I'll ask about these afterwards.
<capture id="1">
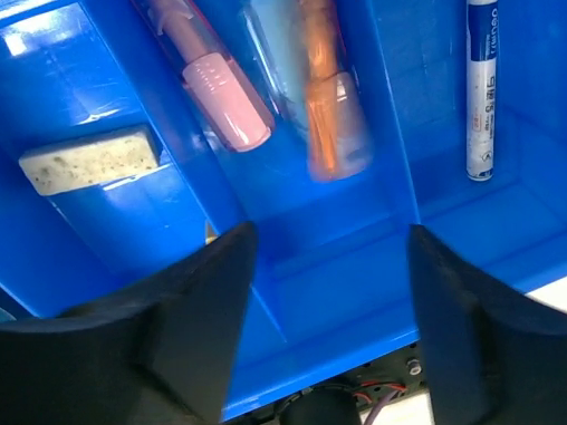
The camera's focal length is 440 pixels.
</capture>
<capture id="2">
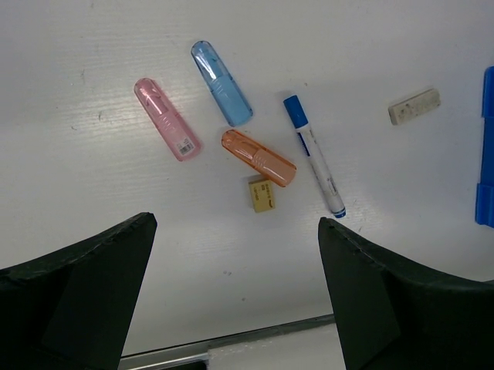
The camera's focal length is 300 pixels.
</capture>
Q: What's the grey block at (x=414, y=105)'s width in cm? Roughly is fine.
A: Roughly 2 cm.
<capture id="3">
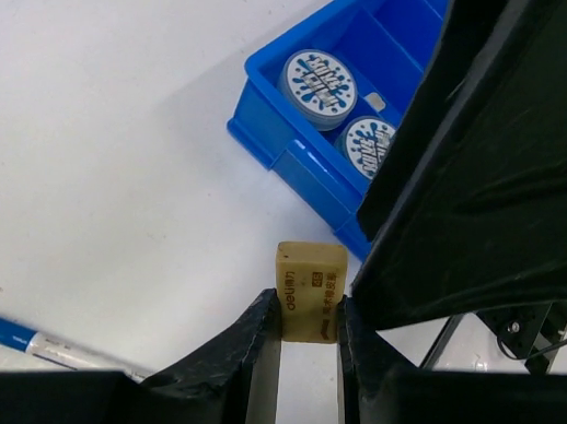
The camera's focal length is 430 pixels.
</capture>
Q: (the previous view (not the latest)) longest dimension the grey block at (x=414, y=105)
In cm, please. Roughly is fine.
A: It measures roughly 6 cm.
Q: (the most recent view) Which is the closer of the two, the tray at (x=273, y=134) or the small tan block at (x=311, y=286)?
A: It looks like the small tan block is nearer.
